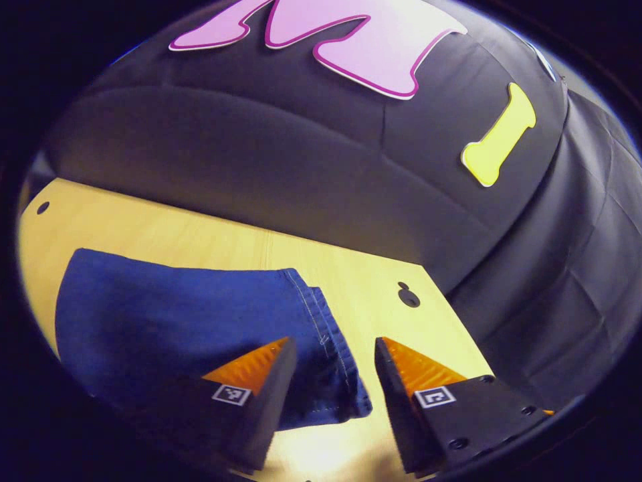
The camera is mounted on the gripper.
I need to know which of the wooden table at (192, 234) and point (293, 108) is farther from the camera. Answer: the wooden table at (192, 234)
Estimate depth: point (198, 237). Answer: 11.8 inches
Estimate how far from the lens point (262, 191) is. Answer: 12.0 inches
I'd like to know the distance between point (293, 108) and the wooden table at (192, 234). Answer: 10.0 inches
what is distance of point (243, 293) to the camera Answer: 9.4 inches
